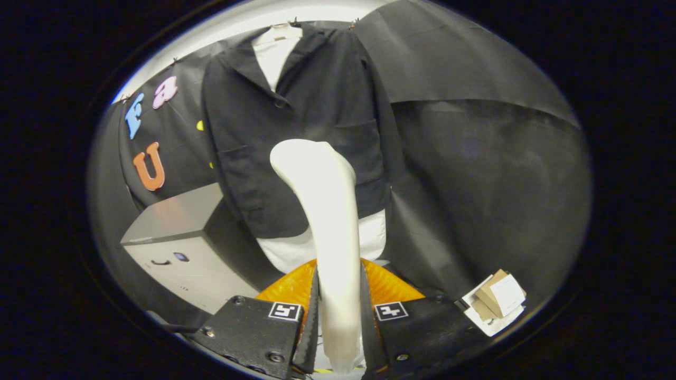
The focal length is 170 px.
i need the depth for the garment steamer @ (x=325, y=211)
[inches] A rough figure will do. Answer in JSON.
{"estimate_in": 5}
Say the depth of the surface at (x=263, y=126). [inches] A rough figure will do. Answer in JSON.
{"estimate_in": 10}
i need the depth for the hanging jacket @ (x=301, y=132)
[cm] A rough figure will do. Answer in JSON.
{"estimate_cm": 27}
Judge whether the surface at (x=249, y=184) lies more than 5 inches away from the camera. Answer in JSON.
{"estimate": true}
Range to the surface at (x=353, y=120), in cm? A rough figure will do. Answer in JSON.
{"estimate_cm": 27}
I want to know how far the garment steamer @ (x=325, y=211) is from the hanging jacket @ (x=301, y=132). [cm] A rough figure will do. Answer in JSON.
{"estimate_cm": 20}
